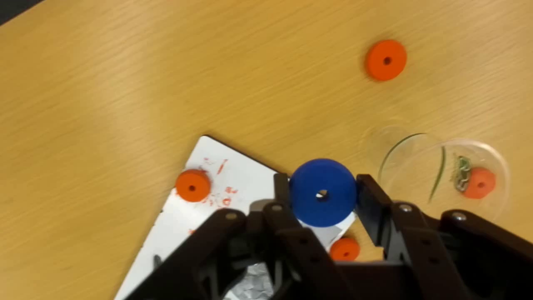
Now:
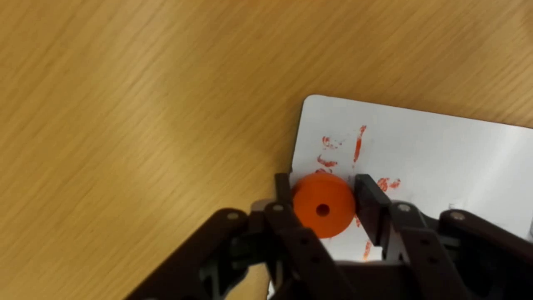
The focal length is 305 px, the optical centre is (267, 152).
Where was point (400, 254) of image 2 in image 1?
on the gripper
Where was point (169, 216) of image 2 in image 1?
[113, 169]
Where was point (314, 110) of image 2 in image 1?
[203, 143]
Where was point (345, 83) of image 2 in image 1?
[223, 135]
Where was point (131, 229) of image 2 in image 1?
[89, 169]
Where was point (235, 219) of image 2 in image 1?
on the gripper
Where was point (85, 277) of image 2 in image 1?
[54, 186]
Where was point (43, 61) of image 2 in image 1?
[68, 70]
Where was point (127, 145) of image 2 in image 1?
[100, 126]
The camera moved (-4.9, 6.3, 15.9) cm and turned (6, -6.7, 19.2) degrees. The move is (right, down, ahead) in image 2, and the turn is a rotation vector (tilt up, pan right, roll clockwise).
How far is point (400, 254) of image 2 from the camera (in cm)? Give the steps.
Match in image 1: it moves with the camera, so can't triangulate
Estimated depth ≈ 10.0 cm
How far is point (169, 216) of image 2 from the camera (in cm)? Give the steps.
Match in image 1: (113, 169)
Lens distortion: small
Without the rotation = (113, 169) rotated by (-6, 6.7, -19.2) degrees = (171, 242)
Disparity in y = 242 - 216 = 26 px
Pixels from centre = 242 - 152 = 90 px
Depth = (focal length · move down - pixels from centre · move ahead) / disparity = (305 · 6.3 - 90 · 15.9) / 26 = (1921.5 - 1431) / 26 = 490.5 / 26 = 18.9 cm
